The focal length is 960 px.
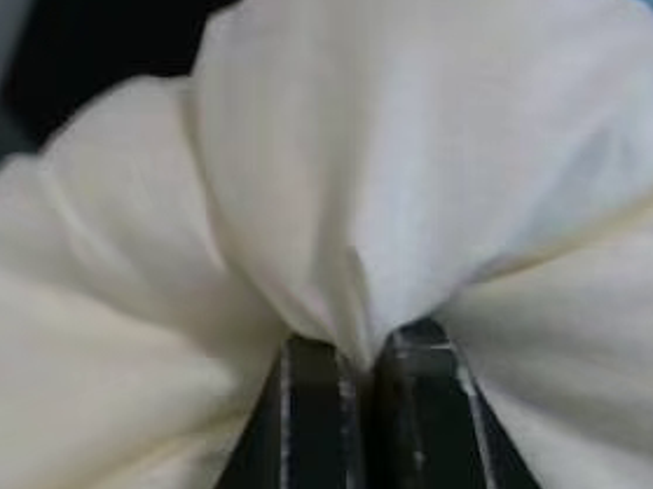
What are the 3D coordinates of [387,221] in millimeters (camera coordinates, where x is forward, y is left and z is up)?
(108, -7, 3)

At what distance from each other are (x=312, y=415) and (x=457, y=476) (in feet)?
0.051

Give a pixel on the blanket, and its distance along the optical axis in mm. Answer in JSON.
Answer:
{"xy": [469, 101], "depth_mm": 118}

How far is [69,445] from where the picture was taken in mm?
119

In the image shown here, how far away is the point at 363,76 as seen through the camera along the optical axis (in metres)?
0.122

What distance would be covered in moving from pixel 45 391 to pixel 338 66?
5.8 centimetres

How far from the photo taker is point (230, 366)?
0.122m

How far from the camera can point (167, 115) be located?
143mm

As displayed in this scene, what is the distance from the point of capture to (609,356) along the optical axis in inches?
4.27

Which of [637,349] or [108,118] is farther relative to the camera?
[108,118]

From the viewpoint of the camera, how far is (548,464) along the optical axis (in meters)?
0.106

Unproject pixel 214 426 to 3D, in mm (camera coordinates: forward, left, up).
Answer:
(121, 14, -23)

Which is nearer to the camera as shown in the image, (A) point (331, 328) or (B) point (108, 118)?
(A) point (331, 328)

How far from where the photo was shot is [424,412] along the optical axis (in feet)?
0.292

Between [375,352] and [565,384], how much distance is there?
0.023 m

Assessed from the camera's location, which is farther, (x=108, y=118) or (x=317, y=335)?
(x=108, y=118)

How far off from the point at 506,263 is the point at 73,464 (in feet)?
0.189

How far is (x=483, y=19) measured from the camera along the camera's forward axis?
0.126m
